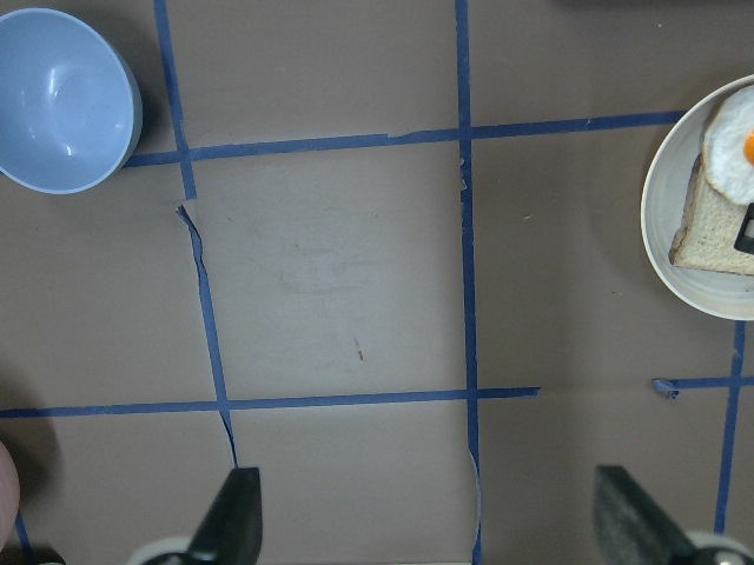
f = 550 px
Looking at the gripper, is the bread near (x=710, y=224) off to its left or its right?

Right, judging by the image.

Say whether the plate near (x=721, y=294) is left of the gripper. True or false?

False

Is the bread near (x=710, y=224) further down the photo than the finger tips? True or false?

False.

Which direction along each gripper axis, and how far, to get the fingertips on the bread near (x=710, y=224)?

You'd move 25.4 cm right, 7.4 cm up and 29.6 cm forward.

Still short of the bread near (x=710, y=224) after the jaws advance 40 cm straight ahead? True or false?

False

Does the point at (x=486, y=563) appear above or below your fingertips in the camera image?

The point at (x=486, y=563) appears below the fingertips in the camera image.

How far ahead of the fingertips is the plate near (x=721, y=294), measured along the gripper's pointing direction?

30.8 cm.

